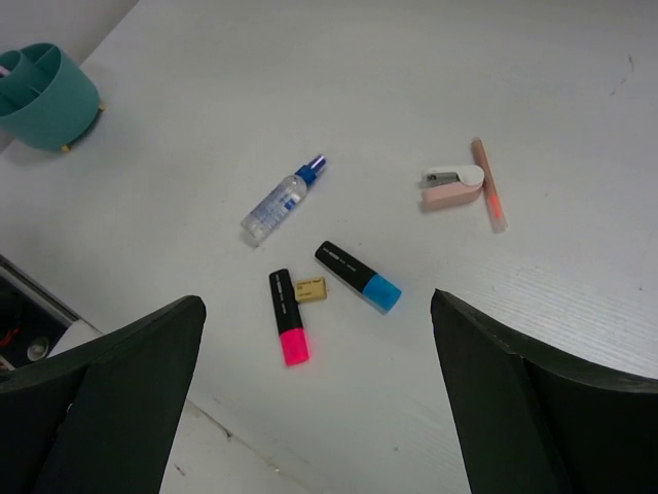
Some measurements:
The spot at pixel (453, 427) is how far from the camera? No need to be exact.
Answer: Roughly 0.36 m.
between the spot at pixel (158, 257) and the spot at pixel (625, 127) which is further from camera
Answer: The spot at pixel (158, 257) is more distant.
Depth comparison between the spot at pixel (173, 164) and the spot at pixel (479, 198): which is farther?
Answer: Probably the spot at pixel (173, 164).
